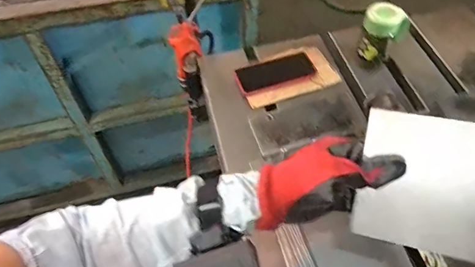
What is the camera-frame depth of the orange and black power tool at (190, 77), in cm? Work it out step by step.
Edge pixels: (180, 21), (208, 118)
Physical span parallel to the image plane ~ 22.9 cm
Apparent span = sqrt((208 - 180)**2 + (118 - 21)**2) = 101 px
Focal length ~ 400 px
Depth = focal length * physical span / apparent span = 400 * 22.9 / 101 = 90.7 cm
